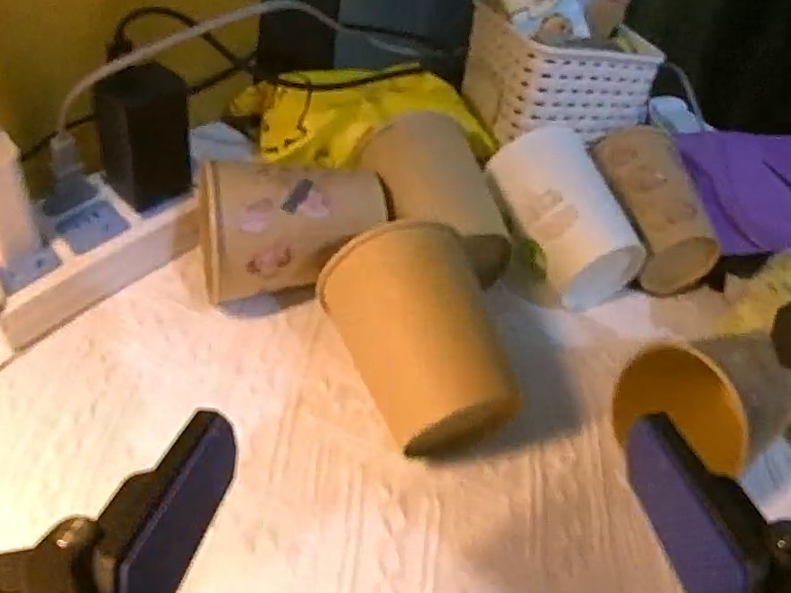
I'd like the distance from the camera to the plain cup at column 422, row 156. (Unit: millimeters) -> around 276 millimeters
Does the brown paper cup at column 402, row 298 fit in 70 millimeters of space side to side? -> yes
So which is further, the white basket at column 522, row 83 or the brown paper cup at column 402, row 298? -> the white basket
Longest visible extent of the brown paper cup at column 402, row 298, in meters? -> around 0.092 meters
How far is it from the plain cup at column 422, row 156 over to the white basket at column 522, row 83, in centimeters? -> around 8.0 centimeters
